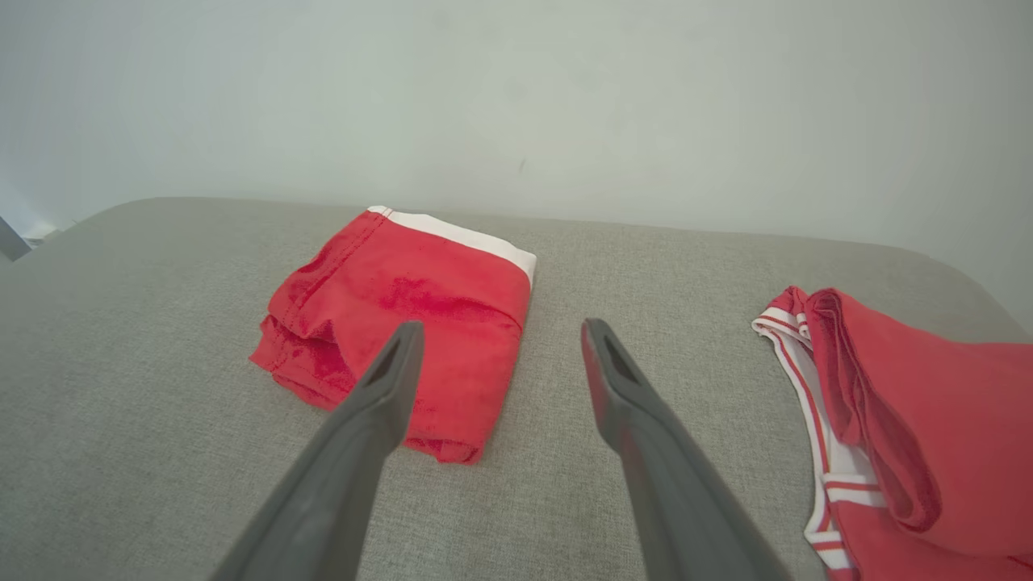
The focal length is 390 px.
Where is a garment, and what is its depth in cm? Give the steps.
Pixel: (403, 291)
Edges: (282, 283), (514, 366)
Apparent size = sqrt((514 - 282)^2 + (366 - 283)^2) = 246 px
Real size: about 15.6 cm
Depth = focal length * real size / apparent size = 390 * 15.6 / 246 = 24.7 cm
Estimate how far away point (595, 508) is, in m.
0.202
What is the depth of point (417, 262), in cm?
27.9
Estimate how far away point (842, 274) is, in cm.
34.3
